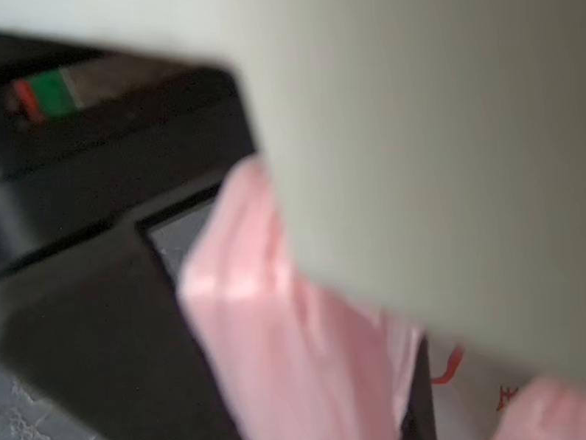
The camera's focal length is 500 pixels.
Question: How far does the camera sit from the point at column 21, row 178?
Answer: 64mm

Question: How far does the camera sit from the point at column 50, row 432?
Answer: 353mm

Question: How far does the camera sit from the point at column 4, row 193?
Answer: 64mm

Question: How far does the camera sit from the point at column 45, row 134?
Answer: 67mm

